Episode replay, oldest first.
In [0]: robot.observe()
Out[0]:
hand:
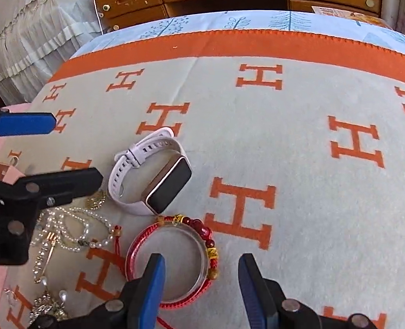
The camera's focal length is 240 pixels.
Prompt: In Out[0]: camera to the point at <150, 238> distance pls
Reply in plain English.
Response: That's 0.159 m.

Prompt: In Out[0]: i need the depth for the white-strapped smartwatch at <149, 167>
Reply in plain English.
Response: 0.196 m, roughly.

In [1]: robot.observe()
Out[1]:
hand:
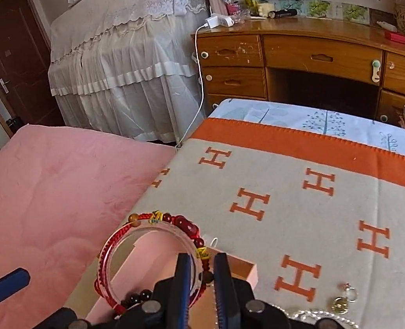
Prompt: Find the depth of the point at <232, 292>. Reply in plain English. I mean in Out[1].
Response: Looks like 0.081 m.

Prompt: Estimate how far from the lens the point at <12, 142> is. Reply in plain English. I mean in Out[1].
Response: 1.302 m, roughly.

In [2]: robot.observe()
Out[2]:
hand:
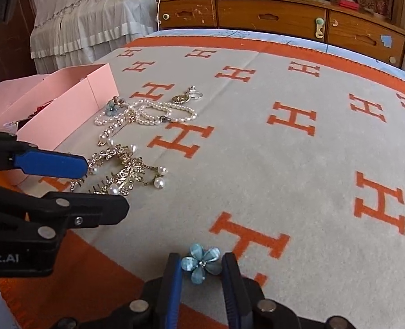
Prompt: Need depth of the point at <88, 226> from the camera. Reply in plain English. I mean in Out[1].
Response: About 0.535 m.

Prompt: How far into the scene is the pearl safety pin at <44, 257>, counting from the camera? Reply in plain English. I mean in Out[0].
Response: 0.173 m or so.

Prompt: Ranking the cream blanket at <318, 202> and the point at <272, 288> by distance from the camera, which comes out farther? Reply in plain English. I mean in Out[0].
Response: The farther one is the cream blanket at <318, 202>.

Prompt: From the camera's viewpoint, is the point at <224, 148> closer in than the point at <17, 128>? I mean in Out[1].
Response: yep

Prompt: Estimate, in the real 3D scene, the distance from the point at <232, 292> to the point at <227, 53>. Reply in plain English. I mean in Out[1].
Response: Approximately 1.077 m.

